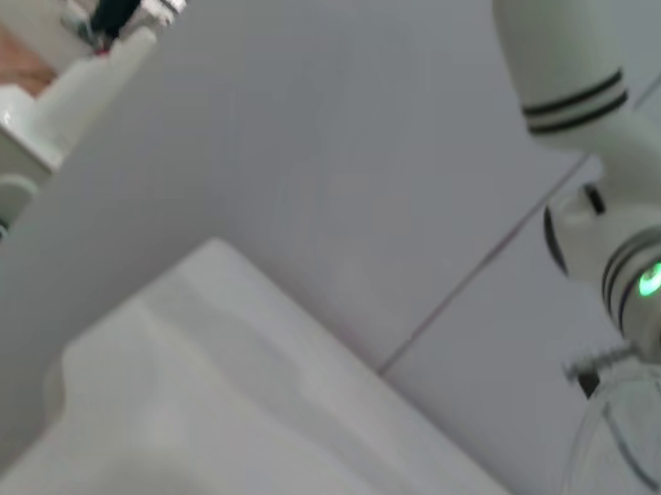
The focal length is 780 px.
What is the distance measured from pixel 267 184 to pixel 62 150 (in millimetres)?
1283

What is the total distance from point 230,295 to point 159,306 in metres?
0.125

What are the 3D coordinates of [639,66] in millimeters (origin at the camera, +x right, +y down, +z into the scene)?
(289, -170, 735)

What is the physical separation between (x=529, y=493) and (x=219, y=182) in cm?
45.4

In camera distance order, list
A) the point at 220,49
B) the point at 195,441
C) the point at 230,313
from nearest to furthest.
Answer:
the point at 195,441 → the point at 230,313 → the point at 220,49

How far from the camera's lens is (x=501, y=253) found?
0.777m

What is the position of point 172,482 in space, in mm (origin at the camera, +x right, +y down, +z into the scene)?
(-78, 116, 391)

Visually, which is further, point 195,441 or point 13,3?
point 13,3

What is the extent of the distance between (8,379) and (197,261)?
319mm

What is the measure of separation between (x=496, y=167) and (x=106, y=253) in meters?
0.403

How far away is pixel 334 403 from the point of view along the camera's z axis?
2.101 ft

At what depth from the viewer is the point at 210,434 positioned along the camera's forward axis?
1.486 feet

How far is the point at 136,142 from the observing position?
0.786 meters

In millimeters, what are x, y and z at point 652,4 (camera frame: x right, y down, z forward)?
(297, -224, 724)

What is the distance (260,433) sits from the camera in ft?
1.631

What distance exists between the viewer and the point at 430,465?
701mm

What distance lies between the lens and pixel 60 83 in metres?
1.930

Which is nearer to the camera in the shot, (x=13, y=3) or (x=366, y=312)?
(x=366, y=312)

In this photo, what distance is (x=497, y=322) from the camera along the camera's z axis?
2.597 feet

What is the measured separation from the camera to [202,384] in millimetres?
493

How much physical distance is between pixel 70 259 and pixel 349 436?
1.225 ft

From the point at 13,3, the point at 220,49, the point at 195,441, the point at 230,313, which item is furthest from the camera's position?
the point at 13,3
